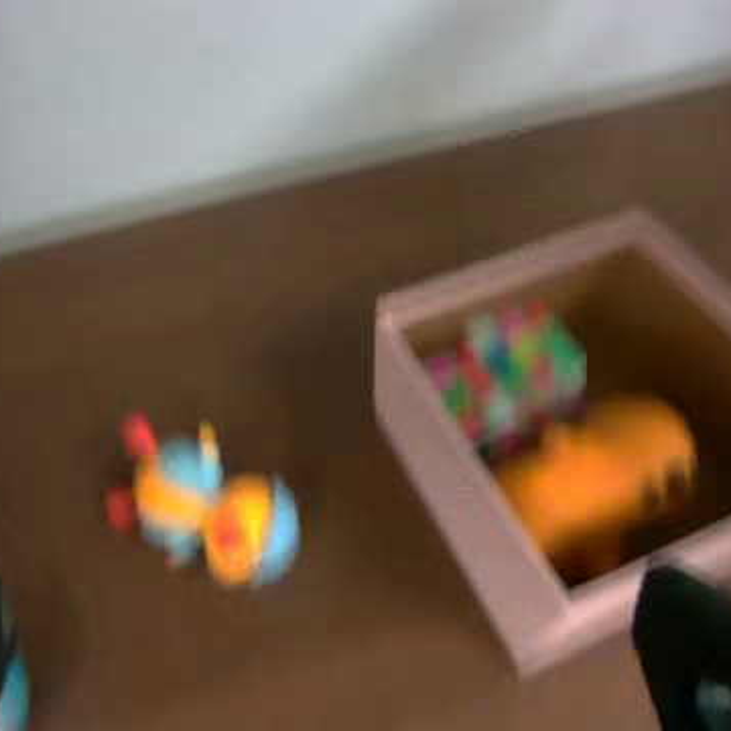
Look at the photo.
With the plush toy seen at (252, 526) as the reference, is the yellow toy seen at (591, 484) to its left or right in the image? right
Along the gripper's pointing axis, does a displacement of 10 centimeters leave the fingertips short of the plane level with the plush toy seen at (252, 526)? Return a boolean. True
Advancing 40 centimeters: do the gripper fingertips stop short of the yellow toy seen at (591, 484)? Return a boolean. False
